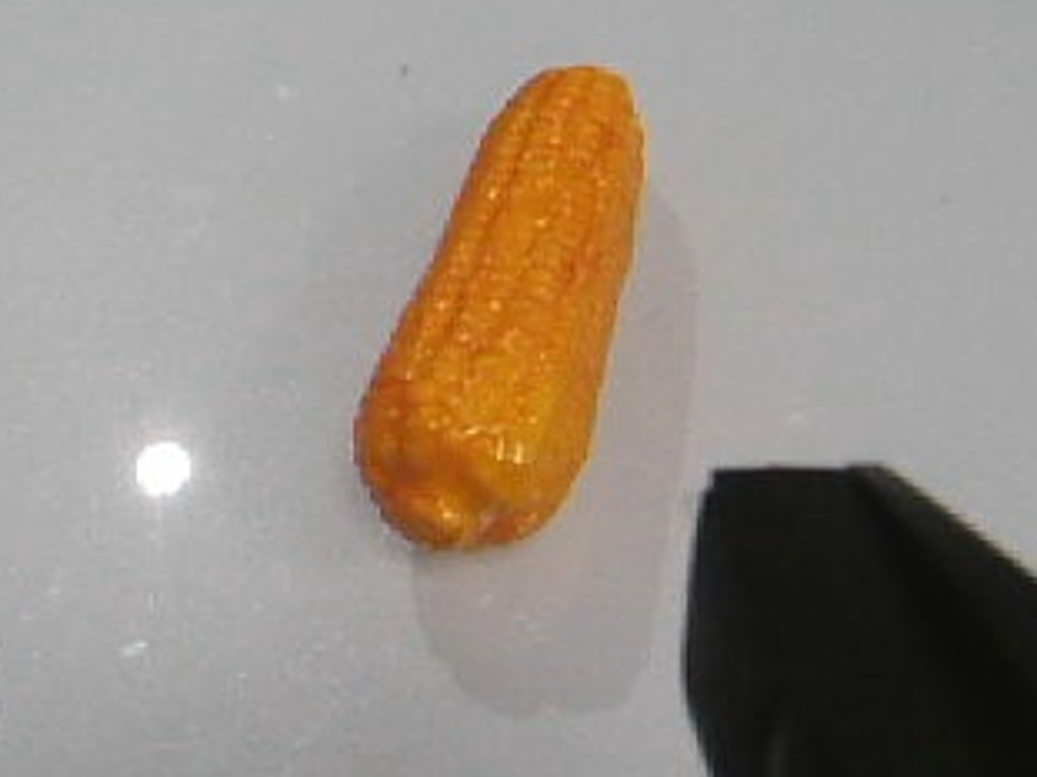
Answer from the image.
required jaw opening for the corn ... 41 millimeters
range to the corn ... 323 millimeters
